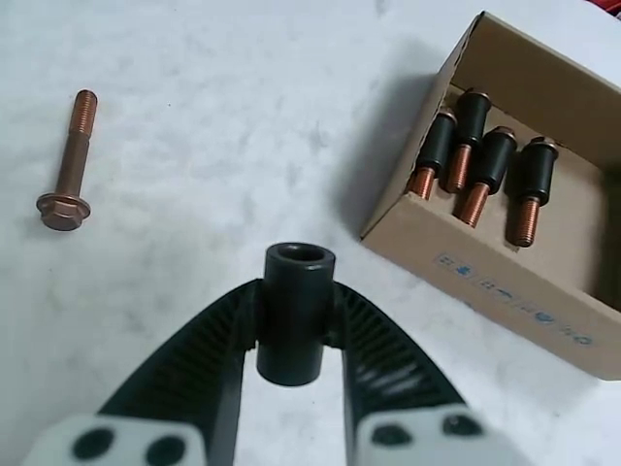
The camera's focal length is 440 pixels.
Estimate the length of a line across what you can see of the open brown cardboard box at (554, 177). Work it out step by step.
Real size ≈ 14.6 cm
Edge pixels: (480, 313), (607, 83)
Size in the image = sqrt((607 - 480)^2 + (313 - 83)^2) = 263 px
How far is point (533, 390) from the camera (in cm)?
21.3
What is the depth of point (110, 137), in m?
0.232
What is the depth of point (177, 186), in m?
0.227
